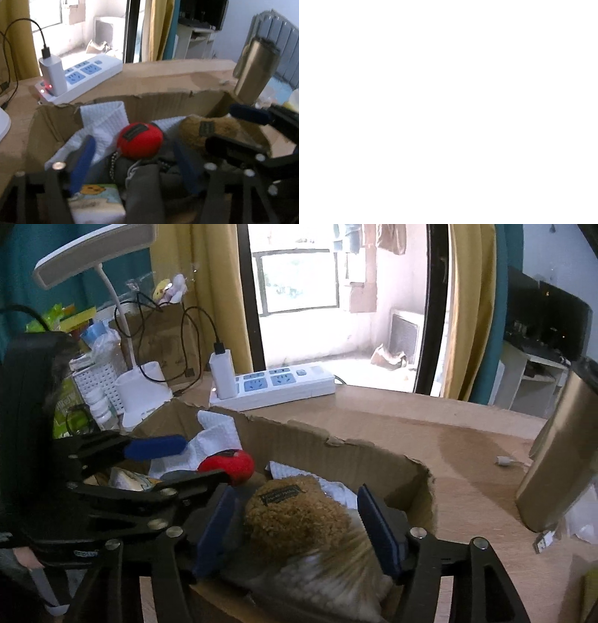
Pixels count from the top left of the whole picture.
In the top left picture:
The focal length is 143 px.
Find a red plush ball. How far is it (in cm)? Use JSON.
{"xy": [141, 140], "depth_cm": 13.1}
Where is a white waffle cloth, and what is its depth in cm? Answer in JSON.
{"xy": [104, 120], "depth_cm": 13.8}
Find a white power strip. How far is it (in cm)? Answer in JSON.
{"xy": [85, 74], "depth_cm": 26.0}
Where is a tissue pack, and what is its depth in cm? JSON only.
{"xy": [96, 205], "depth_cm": 7.6}
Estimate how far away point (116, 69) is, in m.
0.31
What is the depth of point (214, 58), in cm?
180.1
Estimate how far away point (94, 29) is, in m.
2.18
